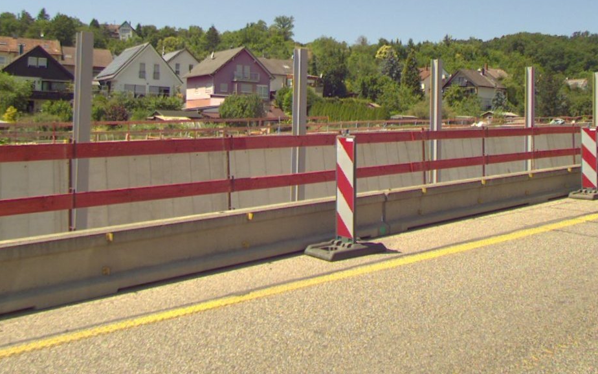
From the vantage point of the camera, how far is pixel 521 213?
9.49m

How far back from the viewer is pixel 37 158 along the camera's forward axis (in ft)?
19.5

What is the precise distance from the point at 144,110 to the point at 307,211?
33584 mm

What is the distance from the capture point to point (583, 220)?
29.2 feet

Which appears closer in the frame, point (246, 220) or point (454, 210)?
point (454, 210)

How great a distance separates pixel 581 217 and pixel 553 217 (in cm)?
46

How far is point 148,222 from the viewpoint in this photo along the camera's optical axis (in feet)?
115

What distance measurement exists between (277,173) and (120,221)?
27328 mm

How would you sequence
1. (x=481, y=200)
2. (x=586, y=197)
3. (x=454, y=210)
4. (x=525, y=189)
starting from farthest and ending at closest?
(x=586, y=197)
(x=525, y=189)
(x=481, y=200)
(x=454, y=210)

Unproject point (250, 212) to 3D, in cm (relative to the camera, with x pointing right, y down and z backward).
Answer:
(-301, 143, -3946)

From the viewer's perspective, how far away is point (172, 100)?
76344 mm

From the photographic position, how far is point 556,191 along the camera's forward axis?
11117 mm

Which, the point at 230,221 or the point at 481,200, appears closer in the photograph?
the point at 481,200

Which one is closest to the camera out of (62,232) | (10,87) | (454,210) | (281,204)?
(281,204)

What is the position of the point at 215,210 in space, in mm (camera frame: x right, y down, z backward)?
(-4931, 1274, -37846)

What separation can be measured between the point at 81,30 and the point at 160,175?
2572 centimetres

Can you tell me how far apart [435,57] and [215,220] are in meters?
22.7

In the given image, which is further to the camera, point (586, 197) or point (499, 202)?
point (586, 197)

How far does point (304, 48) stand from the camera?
13.9 meters

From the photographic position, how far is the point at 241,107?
63.7m

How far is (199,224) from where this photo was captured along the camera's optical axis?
3704 centimetres

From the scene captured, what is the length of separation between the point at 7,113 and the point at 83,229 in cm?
3302

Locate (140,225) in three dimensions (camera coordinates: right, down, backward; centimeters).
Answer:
(-851, 194, -3463)
